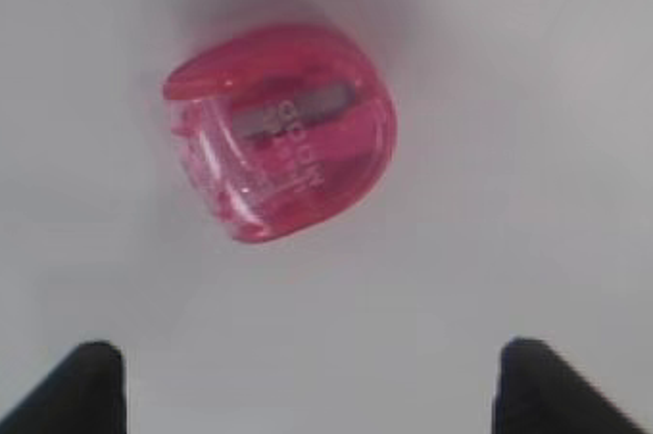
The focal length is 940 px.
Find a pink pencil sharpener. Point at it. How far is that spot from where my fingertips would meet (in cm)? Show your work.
Where the fingertips would meet: at (312, 409), depth ≈ 12.0 cm
Pink pencil sharpener: at (283, 116), depth ≈ 16.9 cm
Forward = object depth − fingertip depth = 16.9 − 12.0 = 4.9 cm
Right of the fingertips ≈ -0.4 cm
Down from the fingertips ≈ -4.0 cm
Distance = √(forward² + right² + down²) = √(4.9² + (-0.4)² + (-4.0)²) = 6.3 cm
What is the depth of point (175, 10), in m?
0.177
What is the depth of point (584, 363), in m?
0.218
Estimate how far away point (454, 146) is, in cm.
19.3
